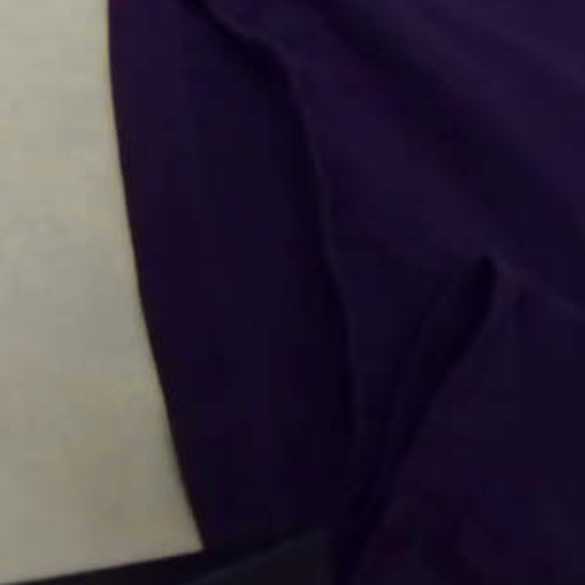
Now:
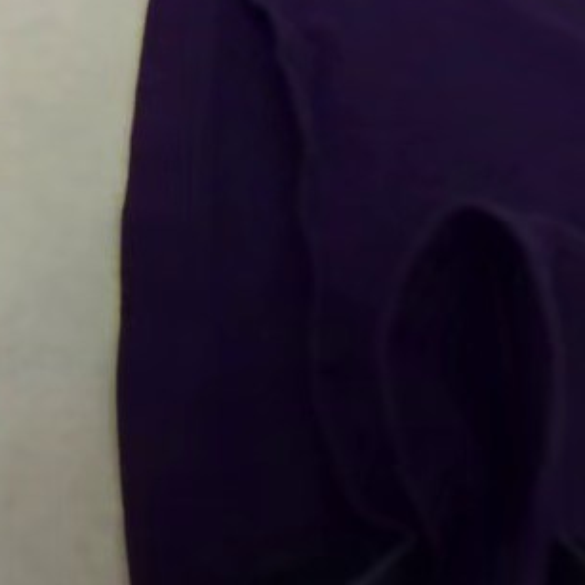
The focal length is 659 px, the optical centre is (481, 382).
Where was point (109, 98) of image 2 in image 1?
[71, 166]
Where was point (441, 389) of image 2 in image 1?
[407, 425]
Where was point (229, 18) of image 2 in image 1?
[178, 70]
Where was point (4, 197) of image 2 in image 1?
out of view
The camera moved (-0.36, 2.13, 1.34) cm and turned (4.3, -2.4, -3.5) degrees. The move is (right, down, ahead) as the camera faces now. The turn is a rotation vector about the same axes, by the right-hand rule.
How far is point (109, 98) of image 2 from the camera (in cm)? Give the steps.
In image 1: (71, 166)
Lens distortion: too large to triangulate
Depth ≈ 14.2 cm
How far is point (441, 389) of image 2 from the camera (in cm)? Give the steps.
In image 1: (407, 425)
Lens distortion: small
Without the rotation = (407, 425) rotated by (-4.3, 2.4, 3.5) degrees = (430, 471)
Shift in y = 471 - 389 = 82 px
Pixels from centre = 471 - 382 = 89 px
Depth = (focal length * move down - pixels from centre * move ahead) / shift = (659 * 2.13 - 89 * 1.34) / 82 = (1403.67 - 119.26) / 82 = 1284.41 / 82 = 15.7 cm
